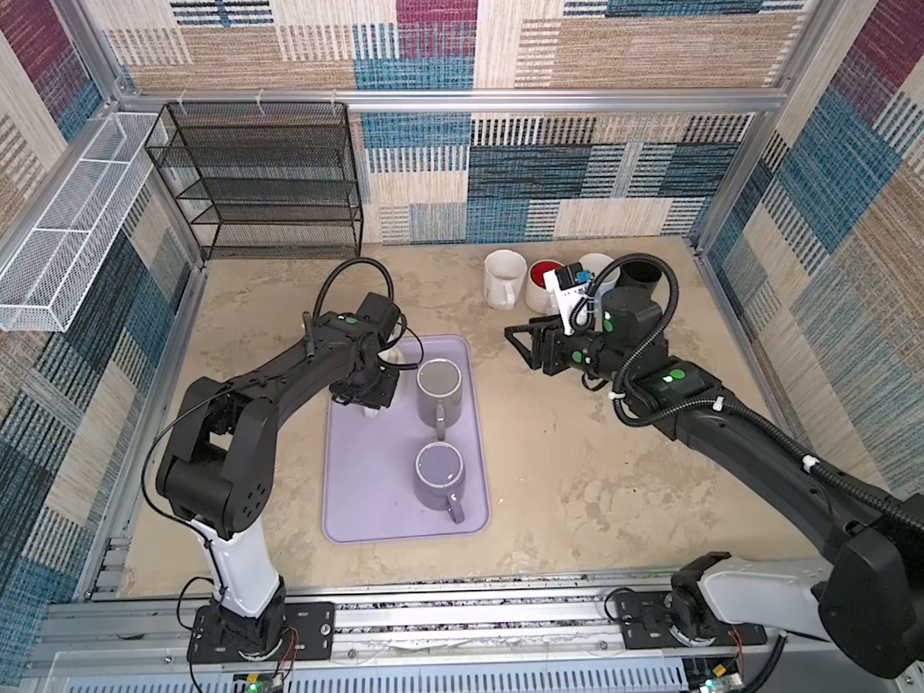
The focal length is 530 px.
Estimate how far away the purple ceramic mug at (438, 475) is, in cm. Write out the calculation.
Edges: (438, 439), (438, 511)
Actual span ~ 10.7 cm
Span in pixels = 511 - 439 = 72 px
Distance = focal length * actual span / span in pixels = 530 * 10.7 / 72 = 78.8 cm
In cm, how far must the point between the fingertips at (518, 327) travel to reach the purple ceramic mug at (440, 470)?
24.9
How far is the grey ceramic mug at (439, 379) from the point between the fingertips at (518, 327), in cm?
16.9
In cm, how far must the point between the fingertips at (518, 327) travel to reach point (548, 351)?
10.5
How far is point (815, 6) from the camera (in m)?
0.858
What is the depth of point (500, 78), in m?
0.960
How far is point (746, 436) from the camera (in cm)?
51.7
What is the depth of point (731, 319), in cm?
115.6
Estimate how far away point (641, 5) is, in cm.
86.0
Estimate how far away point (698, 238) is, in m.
1.252
